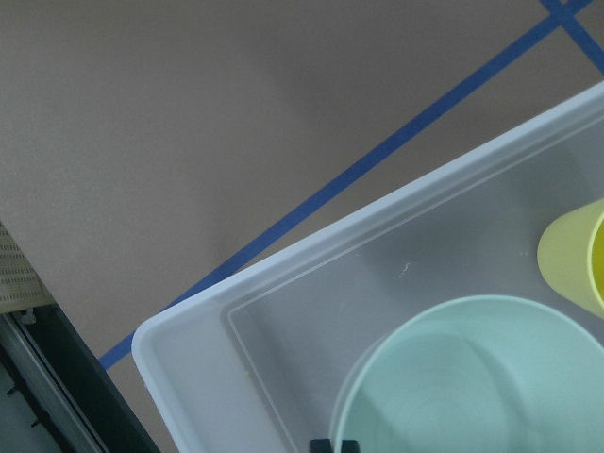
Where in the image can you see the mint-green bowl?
(453,377)

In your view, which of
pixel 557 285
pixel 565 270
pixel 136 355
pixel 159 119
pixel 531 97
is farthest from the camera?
pixel 159 119

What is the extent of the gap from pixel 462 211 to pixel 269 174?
5.19 inches

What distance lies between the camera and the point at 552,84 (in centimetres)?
28.5

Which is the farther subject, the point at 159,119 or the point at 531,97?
the point at 159,119

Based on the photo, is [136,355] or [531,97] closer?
[136,355]

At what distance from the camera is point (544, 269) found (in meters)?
0.27

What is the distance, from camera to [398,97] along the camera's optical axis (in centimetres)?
29.6

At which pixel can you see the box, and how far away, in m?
(190, 330), 0.305 m

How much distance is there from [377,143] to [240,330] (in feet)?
0.52

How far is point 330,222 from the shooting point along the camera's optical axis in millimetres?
299

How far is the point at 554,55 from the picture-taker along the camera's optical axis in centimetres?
28.6

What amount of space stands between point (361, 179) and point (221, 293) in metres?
0.14

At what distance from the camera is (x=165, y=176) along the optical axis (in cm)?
31.3

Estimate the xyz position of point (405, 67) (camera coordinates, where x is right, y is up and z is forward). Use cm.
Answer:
(6.9, 10.9, 29.6)

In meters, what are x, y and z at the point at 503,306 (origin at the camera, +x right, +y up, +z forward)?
(0.091, -0.035, 0.199)

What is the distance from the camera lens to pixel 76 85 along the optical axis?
32.2 cm

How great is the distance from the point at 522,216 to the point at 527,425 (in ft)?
0.43

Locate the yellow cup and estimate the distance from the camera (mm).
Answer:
(571, 255), 223 mm

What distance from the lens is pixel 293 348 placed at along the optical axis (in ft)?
0.97
